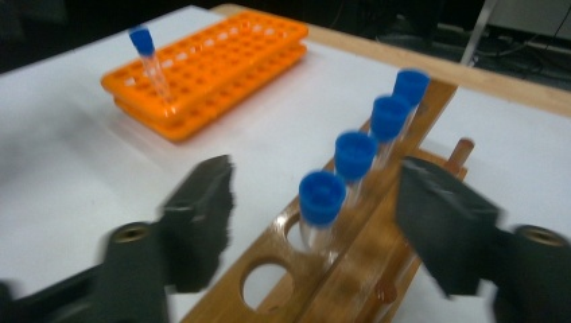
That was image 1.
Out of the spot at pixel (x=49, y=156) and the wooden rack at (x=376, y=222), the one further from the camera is the spot at pixel (x=49, y=156).
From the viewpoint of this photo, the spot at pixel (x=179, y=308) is 0.195 meters away.
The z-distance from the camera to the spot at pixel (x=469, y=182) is 0.256 meters.
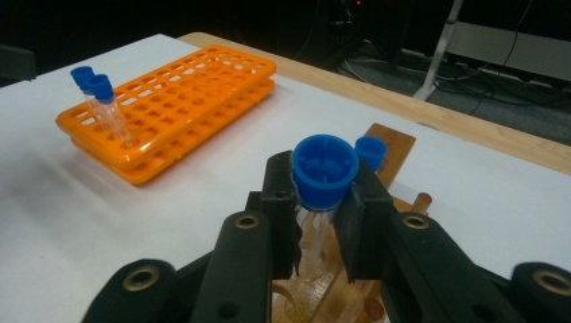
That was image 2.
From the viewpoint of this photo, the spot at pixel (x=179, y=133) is 0.300 meters away.
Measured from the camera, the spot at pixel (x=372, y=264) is 0.079 meters away.
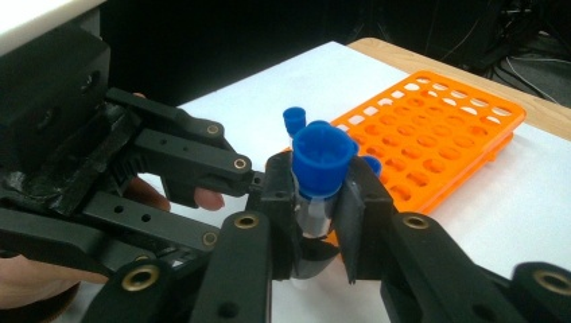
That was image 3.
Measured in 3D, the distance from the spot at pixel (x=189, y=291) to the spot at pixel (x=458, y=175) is 0.248 meters.
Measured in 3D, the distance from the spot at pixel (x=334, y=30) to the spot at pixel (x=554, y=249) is 1.496 meters.
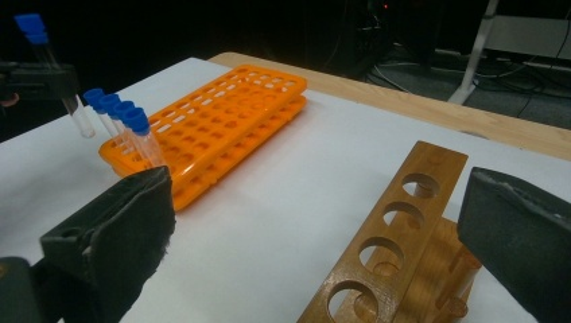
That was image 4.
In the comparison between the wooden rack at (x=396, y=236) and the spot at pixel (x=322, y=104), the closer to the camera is the wooden rack at (x=396, y=236).
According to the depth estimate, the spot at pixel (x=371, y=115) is 0.397 meters from the camera.
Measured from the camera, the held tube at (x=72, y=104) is 0.268 meters away.
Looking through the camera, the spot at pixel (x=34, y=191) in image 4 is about 0.347 meters away.
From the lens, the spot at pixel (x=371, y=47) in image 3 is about 0.553 meters away.
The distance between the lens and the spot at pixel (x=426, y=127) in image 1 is 0.182 meters.
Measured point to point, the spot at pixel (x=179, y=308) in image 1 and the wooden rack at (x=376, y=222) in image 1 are 0.145 meters apart.
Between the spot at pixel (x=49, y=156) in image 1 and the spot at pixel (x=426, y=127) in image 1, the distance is 0.361 meters.
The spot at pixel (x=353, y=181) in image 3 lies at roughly 0.080 meters from the camera.
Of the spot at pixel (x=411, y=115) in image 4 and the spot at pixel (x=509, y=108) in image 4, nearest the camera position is the spot at pixel (x=411, y=115) in image 4.
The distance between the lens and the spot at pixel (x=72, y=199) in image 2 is 0.284 meters.
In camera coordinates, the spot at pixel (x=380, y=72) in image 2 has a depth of 1.854 meters.
